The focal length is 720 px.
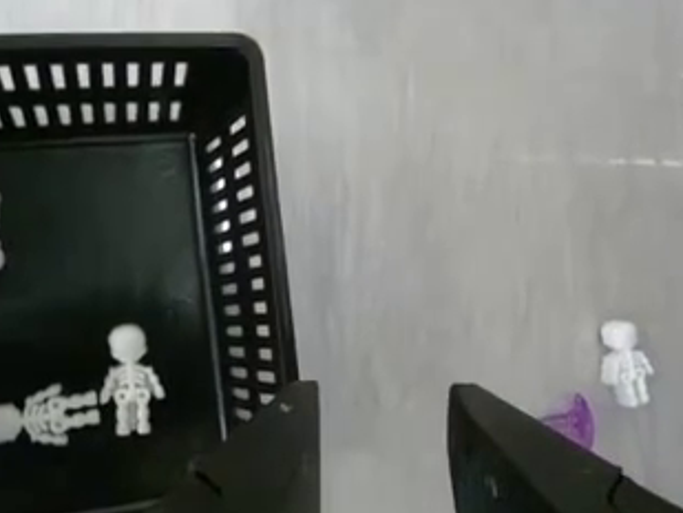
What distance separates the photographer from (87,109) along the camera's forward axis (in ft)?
0.718

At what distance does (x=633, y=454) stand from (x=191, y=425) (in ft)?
0.604

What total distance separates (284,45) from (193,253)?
0.084 meters

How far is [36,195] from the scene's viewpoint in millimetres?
227

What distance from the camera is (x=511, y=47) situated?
293 mm

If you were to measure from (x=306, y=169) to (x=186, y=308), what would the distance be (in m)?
0.067

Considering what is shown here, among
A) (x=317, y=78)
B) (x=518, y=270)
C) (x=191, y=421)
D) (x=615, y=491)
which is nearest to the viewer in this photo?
(x=615, y=491)

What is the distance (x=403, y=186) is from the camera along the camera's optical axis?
27.4cm

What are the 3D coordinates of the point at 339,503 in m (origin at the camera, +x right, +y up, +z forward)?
(-0.001, -0.090, 0.257)

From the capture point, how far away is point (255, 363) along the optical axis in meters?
0.218

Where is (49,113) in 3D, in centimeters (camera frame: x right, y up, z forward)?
(-8.9, 4.3, 21.7)

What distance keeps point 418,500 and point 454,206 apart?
113mm

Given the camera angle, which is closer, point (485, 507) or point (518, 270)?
point (485, 507)

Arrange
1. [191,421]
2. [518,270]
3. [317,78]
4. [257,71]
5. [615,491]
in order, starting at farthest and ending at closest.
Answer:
[518,270], [317,78], [191,421], [257,71], [615,491]

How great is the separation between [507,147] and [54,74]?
0.557 feet

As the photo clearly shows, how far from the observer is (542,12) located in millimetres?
299

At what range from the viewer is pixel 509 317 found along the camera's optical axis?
0.283 metres

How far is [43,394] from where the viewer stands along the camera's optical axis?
0.218 meters

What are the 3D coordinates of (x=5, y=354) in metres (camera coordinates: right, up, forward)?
(-0.105, -0.031, 0.220)

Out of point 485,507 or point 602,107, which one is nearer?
point 485,507

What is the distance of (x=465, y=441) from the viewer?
9.4cm

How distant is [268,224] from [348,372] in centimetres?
8.2

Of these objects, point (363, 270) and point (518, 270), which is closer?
point (363, 270)
